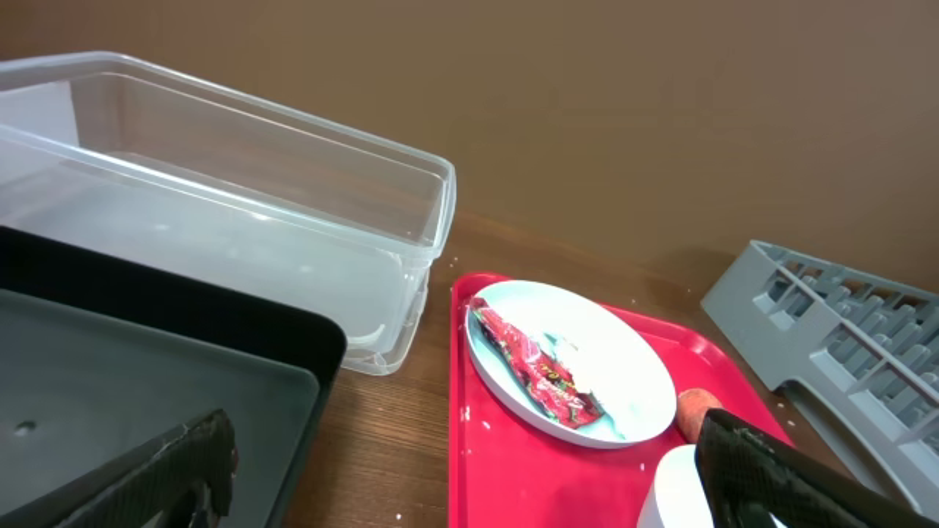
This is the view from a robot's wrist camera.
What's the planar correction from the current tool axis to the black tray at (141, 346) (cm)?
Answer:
left: 20 cm, then down: 10 cm
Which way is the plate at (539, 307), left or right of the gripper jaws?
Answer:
right
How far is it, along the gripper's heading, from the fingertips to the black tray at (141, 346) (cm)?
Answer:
16 cm
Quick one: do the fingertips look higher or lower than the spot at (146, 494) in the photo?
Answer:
higher
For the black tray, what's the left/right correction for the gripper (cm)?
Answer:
left: 20 cm
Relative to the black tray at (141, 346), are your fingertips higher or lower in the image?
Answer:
lower
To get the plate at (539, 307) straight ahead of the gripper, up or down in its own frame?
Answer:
down
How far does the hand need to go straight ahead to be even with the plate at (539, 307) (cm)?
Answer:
32 cm
